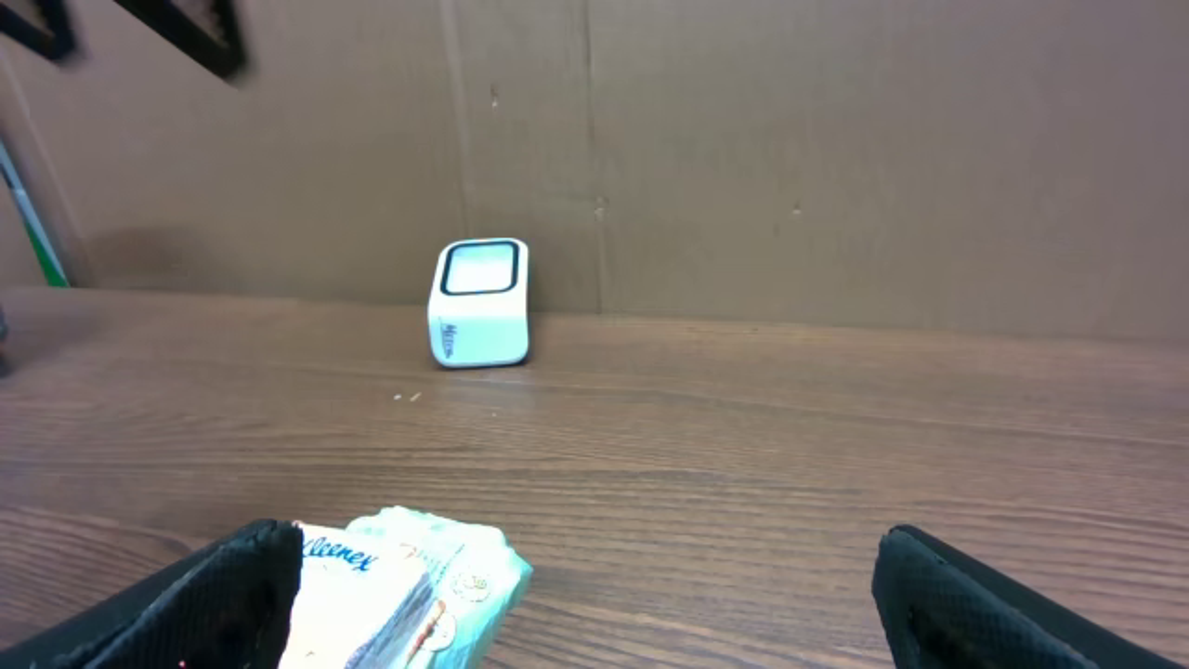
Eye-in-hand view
Q1. check: width of the white scanner < 40 mm? Format: JSON
A1. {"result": false}

Q2. Which of these two is further from the camera: the packet, the white scanner? Format: JSON
A2. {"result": "white scanner"}

